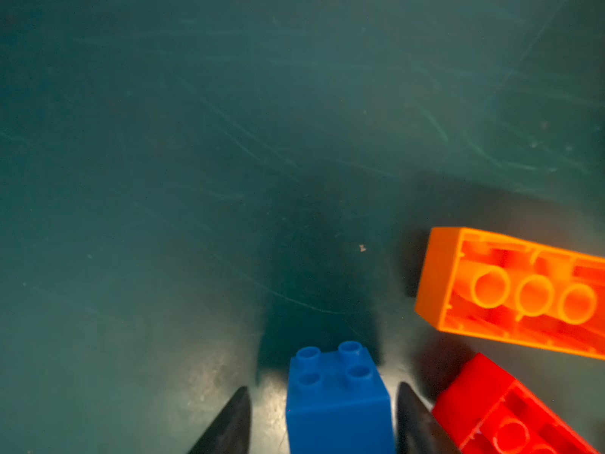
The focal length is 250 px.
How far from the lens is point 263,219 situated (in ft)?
0.330

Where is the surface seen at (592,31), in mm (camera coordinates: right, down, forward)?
(110, -69, 93)

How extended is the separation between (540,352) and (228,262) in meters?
0.138

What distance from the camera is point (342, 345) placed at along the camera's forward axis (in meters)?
0.095

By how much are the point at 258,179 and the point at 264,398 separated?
0.083 meters

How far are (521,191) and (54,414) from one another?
0.206m

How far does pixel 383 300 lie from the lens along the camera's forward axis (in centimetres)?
10.0

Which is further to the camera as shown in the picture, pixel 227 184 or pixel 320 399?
pixel 227 184

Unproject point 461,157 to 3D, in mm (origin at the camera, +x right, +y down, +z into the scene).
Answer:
(63, -25, 98)

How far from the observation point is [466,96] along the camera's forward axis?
0.097 metres

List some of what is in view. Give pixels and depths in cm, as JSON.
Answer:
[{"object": "upturned orange brick", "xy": [529, 294], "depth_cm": 8.0}, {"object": "small blue brick", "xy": [337, 409], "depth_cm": 7.0}, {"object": "red brick", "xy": [505, 416], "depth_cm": 8.1}]

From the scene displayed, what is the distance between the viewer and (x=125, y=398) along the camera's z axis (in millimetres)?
104

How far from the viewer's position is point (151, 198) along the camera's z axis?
102 mm

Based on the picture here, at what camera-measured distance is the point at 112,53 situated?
0.330 ft

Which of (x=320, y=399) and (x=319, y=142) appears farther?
(x=319, y=142)

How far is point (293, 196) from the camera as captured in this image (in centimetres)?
10.0

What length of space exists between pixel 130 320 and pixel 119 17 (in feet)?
0.335
